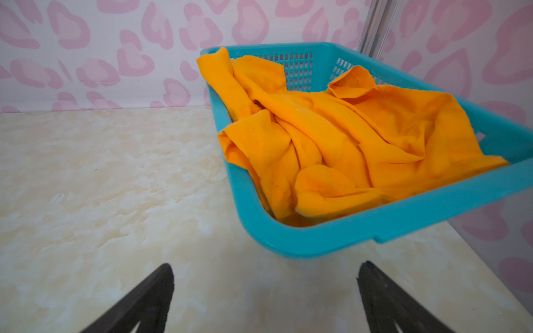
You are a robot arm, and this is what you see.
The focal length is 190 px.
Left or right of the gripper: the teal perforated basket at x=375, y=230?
right

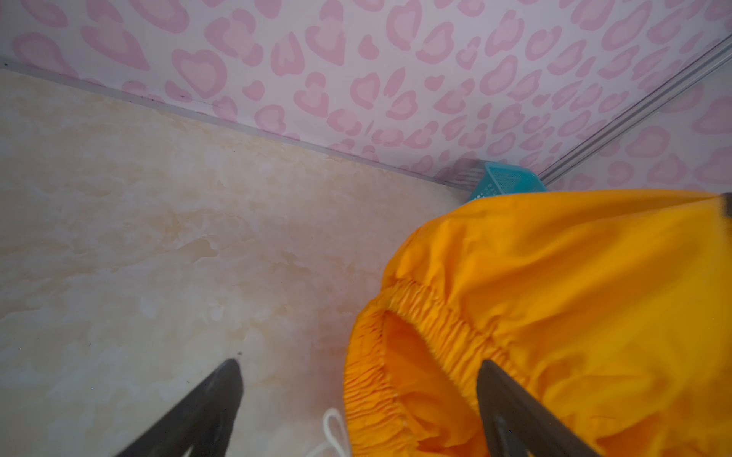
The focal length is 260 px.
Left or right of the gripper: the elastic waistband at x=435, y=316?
right

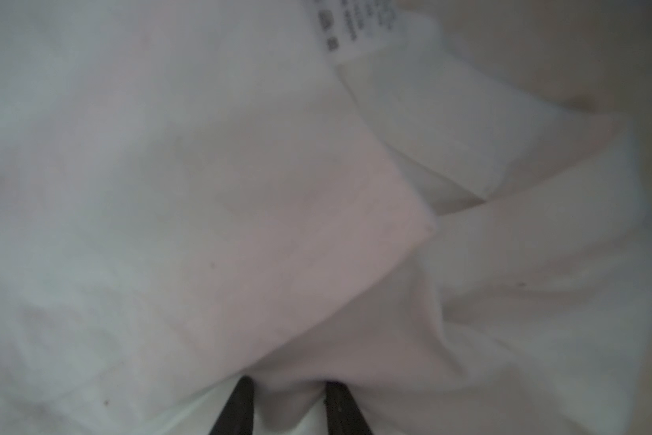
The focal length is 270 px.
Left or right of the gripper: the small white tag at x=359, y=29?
right

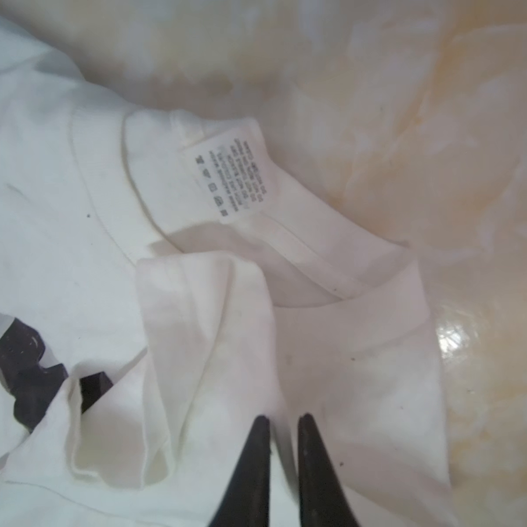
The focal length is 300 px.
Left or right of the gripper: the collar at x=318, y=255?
right

